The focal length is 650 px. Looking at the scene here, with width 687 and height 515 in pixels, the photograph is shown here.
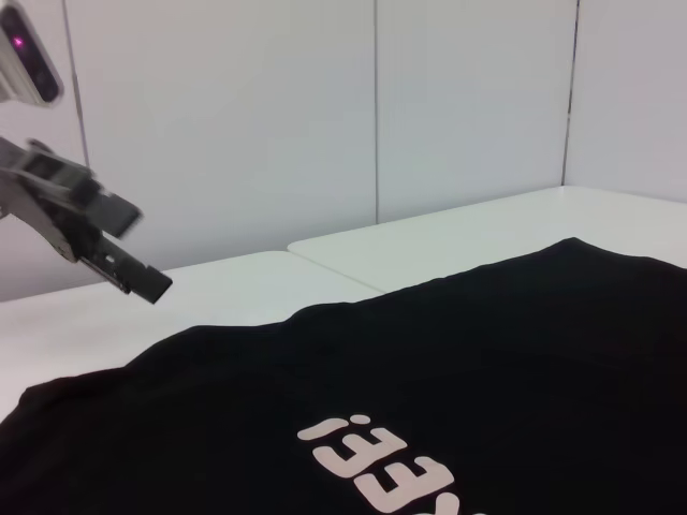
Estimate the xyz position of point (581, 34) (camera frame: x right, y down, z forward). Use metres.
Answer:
(0.384, -0.373, 1.091)

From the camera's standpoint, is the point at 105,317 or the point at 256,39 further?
the point at 256,39

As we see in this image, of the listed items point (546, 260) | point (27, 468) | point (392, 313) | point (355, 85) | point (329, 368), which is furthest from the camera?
point (355, 85)

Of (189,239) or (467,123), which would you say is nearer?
(189,239)

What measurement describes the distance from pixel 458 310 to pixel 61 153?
491 mm

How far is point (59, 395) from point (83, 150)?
1.284 ft

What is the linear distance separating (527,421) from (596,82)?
82.4 centimetres

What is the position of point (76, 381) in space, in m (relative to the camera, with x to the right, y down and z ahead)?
(-0.203, 0.091, 0.488)

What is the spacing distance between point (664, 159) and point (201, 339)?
0.816 m

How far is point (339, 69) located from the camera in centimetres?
90.5

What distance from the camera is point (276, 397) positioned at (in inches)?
18.62

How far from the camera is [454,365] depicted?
1.698 ft

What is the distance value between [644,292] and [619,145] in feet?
1.666

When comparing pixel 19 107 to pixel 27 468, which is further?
pixel 19 107

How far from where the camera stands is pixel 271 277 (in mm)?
752

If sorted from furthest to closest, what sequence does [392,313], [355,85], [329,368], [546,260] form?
[355,85]
[546,260]
[392,313]
[329,368]

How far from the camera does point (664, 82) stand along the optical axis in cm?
100.6

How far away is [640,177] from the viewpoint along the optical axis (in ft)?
3.539

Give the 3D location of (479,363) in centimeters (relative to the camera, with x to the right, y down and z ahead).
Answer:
(10.3, 8.3, 52.1)

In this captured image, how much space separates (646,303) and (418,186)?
0.462 metres

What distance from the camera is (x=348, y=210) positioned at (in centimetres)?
97.6

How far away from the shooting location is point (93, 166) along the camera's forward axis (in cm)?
78.4

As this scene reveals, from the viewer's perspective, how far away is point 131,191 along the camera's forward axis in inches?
31.97
